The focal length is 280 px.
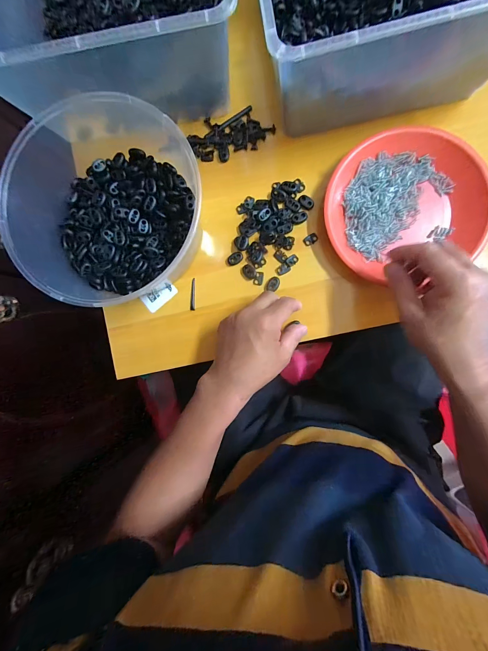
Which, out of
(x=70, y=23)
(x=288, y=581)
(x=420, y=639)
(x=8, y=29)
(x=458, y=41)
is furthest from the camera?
(x=70, y=23)

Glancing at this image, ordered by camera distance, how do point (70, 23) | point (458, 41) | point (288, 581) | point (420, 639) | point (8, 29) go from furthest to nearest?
point (70, 23) > point (8, 29) > point (458, 41) > point (288, 581) > point (420, 639)

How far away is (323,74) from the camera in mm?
285

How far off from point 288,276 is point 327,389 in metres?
0.197

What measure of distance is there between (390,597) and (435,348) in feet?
0.652

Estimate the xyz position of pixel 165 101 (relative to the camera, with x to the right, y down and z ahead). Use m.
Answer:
(-0.108, -0.306, 0.383)

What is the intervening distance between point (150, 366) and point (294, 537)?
266 mm

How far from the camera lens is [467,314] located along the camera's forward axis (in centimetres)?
25.0

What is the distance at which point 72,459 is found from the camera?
493 millimetres

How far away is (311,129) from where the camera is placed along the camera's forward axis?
0.358 meters

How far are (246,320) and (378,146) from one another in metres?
0.279

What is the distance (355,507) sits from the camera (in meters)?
0.251

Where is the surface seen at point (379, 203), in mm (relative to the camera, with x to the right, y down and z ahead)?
(172, -155, 355)

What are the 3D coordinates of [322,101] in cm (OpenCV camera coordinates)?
(9.0, -25.5, 31.8)

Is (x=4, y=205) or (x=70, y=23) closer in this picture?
(x=4, y=205)

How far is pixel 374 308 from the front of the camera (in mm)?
359

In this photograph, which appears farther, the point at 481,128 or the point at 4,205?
the point at 481,128

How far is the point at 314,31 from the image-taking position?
1.157 feet

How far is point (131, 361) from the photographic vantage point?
39.7 centimetres

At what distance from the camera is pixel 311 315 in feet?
1.230

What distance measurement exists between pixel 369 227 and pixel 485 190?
0.442 ft

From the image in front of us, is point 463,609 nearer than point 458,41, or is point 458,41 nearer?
point 463,609

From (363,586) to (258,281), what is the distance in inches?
12.22
